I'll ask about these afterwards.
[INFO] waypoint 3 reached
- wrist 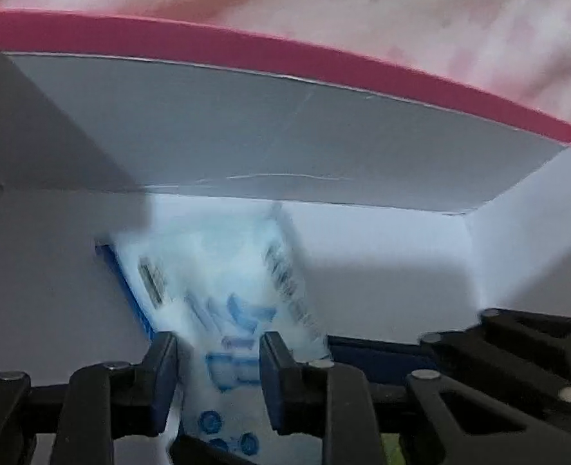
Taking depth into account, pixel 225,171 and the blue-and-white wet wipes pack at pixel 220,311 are 7 centimetres apart.
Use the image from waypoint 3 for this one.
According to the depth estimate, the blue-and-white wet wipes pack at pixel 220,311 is 17 centimetres from the camera.
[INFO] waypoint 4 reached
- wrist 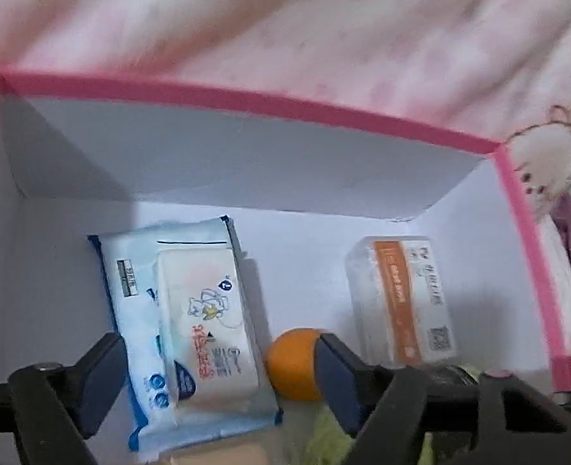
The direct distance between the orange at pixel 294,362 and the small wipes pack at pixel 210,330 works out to 5 centimetres.
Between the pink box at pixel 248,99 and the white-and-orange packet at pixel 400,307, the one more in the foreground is the pink box.
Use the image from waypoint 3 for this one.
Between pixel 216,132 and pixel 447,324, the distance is 17 centimetres.
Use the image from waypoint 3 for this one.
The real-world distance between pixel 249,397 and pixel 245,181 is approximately 10 centimetres.
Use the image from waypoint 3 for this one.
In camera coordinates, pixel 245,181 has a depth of 23 centimetres.
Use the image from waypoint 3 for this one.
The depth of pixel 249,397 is 16 centimetres.
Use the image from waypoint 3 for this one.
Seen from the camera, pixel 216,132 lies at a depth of 18 centimetres.
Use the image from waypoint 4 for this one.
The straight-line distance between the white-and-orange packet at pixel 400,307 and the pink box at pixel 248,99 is 16 centimetres.
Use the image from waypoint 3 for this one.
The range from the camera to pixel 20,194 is 19 centimetres.
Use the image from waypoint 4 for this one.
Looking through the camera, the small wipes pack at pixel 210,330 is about 23 centimetres away.
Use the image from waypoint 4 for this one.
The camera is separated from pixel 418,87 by 27 centimetres.
